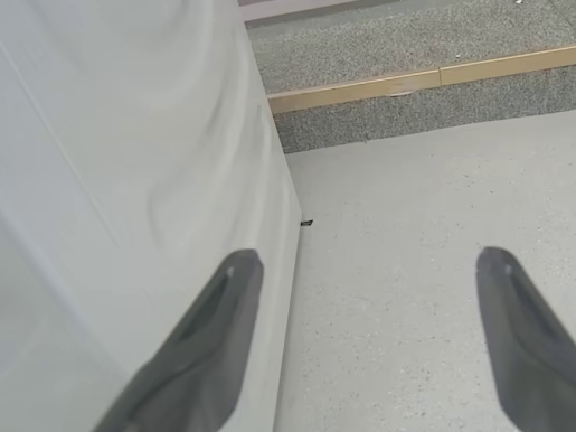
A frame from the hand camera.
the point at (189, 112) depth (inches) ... 18
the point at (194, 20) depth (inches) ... 19
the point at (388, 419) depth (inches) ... 22
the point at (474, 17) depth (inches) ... 38
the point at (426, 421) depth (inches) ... 21
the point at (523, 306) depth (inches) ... 4
